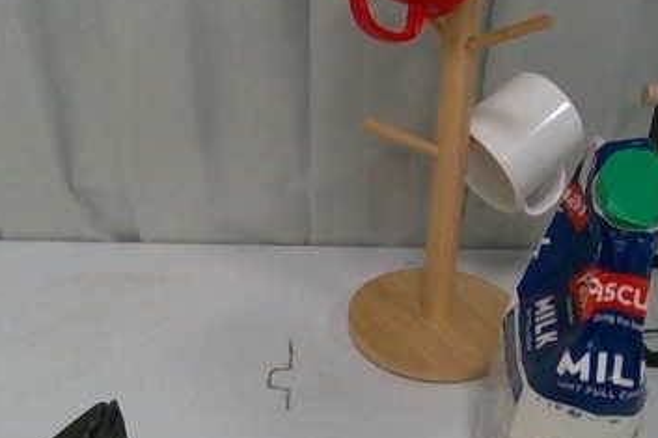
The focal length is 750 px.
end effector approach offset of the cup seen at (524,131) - 36.3 cm
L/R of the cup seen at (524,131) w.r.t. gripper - right
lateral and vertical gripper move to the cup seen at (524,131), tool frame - 10.2 cm to the right, 9.7 cm down
